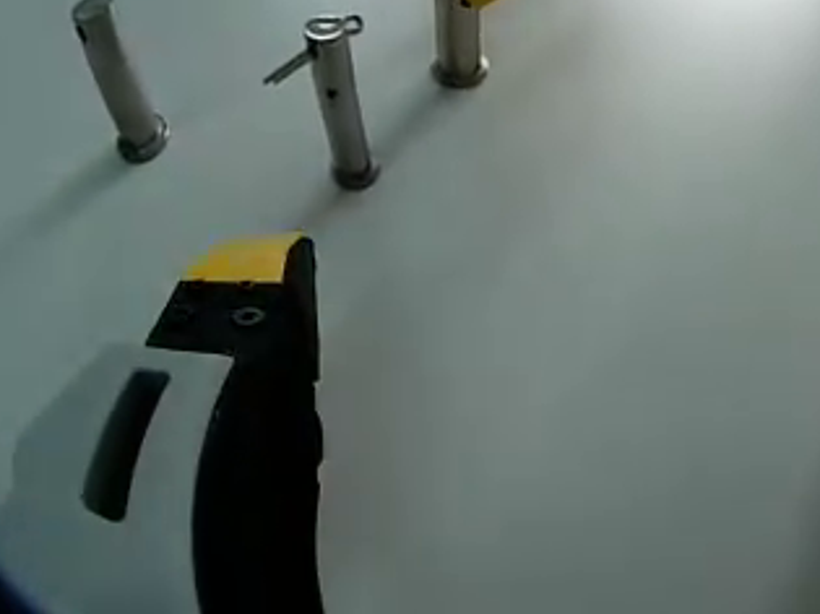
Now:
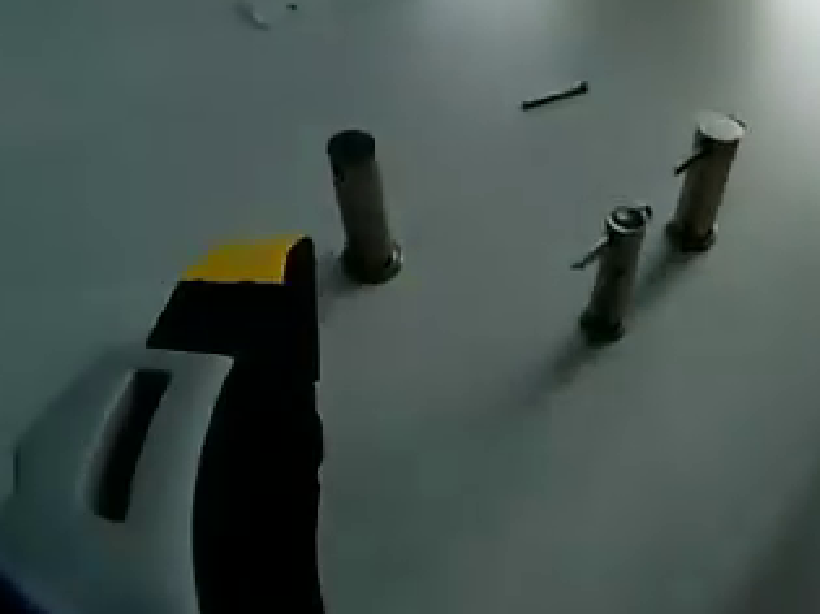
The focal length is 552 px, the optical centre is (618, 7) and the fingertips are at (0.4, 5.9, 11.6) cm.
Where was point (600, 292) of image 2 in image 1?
[330, 126]
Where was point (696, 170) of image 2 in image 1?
out of view
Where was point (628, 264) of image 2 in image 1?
[339, 81]
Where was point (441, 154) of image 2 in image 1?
[220, 31]
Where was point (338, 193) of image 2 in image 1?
[90, 62]
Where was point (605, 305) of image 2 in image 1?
[340, 142]
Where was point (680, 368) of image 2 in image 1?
[436, 209]
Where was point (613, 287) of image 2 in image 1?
[334, 114]
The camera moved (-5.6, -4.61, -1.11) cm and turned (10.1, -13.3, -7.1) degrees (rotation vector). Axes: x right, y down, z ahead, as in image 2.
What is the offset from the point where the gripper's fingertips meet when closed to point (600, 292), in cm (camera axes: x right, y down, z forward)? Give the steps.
Same point in image 1: (330, 126)
Lens distortion: too large to triangulate
Depth by eye ≈ 18.2 cm
Right of the camera ≈ -0.7 cm
Down from the camera ≈ 10.4 cm
Offset = (right, down, depth) - fingertips = (-0.7, 10.4, 18.2) - (0.4, 5.9, 11.6) = (-1.1, 4.5, 6.6) cm
Between the fingers? no
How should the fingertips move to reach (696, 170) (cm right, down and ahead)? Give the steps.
Same point in image 1: out of view, so can't triangulate
Depth by eye ≈ 23.2 cm
Right of the camera ≈ 3.4 cm
Down from the camera ≈ 7.1 cm
Offset = (right, down, depth) - fingertips = (3.4, 7.1, 23.2) - (0.4, 5.9, 11.6) = (3.0, 1.2, 11.6) cm
Between the fingers? no
